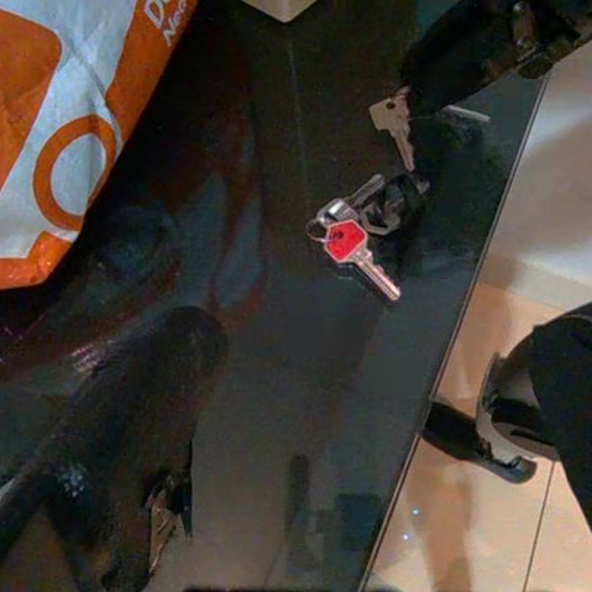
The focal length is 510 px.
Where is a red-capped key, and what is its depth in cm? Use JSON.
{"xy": [346, 237], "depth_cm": 26.8}
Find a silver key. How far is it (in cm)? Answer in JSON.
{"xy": [391, 111], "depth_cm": 30.1}
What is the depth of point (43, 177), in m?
0.230
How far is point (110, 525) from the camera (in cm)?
6.3
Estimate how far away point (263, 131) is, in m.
0.304
